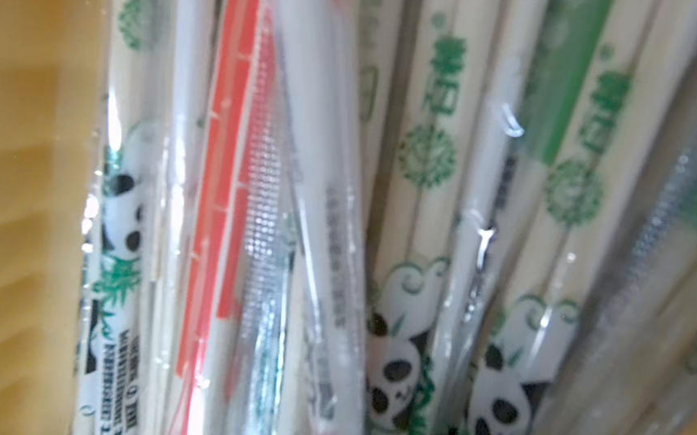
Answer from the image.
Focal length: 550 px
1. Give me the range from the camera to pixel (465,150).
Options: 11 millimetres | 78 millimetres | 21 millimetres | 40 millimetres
78 millimetres
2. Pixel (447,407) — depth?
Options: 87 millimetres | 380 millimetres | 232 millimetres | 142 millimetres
87 millimetres
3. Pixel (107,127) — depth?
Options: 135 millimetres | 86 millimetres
86 millimetres
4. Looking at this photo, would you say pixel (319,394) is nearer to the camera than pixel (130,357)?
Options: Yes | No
Yes
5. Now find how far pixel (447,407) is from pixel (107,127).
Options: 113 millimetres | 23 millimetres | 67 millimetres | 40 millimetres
67 millimetres
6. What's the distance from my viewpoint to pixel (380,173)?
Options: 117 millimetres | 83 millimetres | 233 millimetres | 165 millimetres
83 millimetres
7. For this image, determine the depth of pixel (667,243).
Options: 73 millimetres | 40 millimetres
73 millimetres
